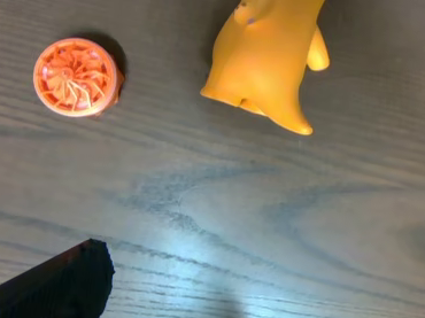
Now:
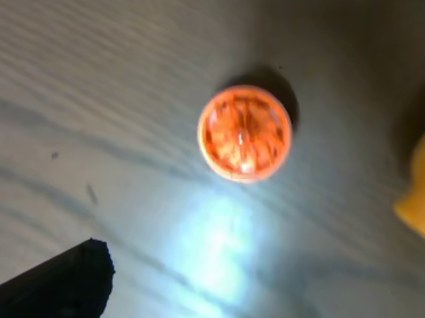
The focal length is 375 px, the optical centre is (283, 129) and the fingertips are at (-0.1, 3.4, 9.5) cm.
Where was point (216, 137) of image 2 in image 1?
[51, 84]
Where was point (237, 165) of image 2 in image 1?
[74, 102]
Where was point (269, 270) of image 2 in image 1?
[143, 195]
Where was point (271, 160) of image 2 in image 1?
[102, 90]
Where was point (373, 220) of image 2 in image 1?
[212, 126]
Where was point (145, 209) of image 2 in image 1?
[14, 176]
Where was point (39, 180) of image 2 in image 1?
out of view
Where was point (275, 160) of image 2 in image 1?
[105, 89]
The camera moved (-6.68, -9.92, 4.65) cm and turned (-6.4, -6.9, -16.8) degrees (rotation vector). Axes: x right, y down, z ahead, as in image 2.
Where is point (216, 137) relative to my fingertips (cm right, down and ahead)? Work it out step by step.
In image 1: (51, 84)
Lens distortion: small
Without the rotation = (51, 84) rotated by (6.4, 6.9, 16.8) degrees = (131, -12)
Parallax in y = -12 − 137 = -149 px
Pixels from centre = -12 − 129 = -141 px
Depth = (focal length × move down − pixels from centre × move ahead) / parallax = (375 × (-9.92) − (-141) × 4.65) / (-149) = (-3720 − (-655.65)) / (-149) = -3064.35 / (-149) = 20.6 cm
Right of the camera = (x − centre x) × depth / focal length = (216 − 283) × 20.6 / 375 = -3.7 cm
Down from the camera = (y − centre y) × depth / focal length = (137 − 129) × 20.6 / 375 = 0.4 cm
Offset = (right, down, depth) − fingertips = (-3.7, 0.4, 20.6) − (-0.1, 3.4, 9.5) = (-3.6, -3.0, 11.1) cm
Between the fingers? no
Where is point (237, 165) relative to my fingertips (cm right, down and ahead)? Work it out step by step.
In image 1: (74, 102)
Lens distortion: small
Without the rotation = (74, 102) rotated by (6.4, 6.9, 16.8) degrees = (147, 11)
Parallax in y = 11 − 165 = -154 px
Pixels from centre = 11 − 129 = -118 px
Depth = (focal length × move down − pixels from centre × move ahead) / parallax = (375 × (-9.92) − (-118) × 4.65) / (-154) = (-3720 − (-548.7)) / (-154) = -3171.3 / (-154) = 20.6 cm
Right of the camera = (x − centre x) × depth / focal length = (237 − 283) × 20.6 / 375 = -2.5 cm
Down from the camera = (y − centre y) × depth / focal length = (165 − 129) × 20.6 / 375 = 2.0 cm
Offset = (right, down, depth) − fingertips = (-2.5, 2.0, 20.6) − (-0.1, 3.4, 9.5) = (-2.4, -1.4, 11.1) cm
Between the fingers? no
